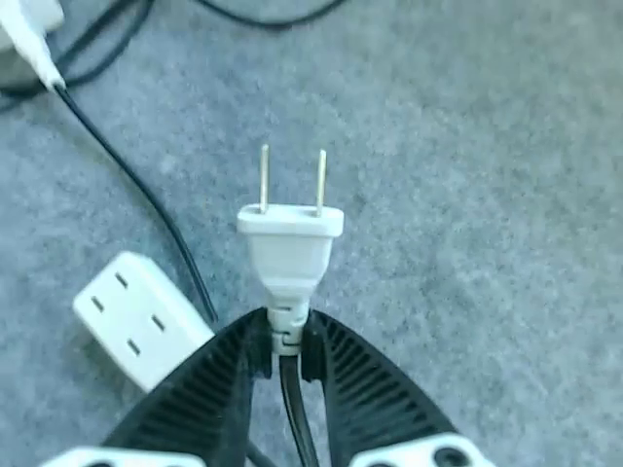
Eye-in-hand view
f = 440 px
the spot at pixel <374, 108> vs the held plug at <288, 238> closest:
The held plug at <288, 238>.
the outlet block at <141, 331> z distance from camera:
16.2 centimeters.
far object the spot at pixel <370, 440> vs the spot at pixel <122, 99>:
The spot at pixel <122, 99>.
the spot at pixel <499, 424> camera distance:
18.0 centimeters.
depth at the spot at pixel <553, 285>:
20.2 centimeters.
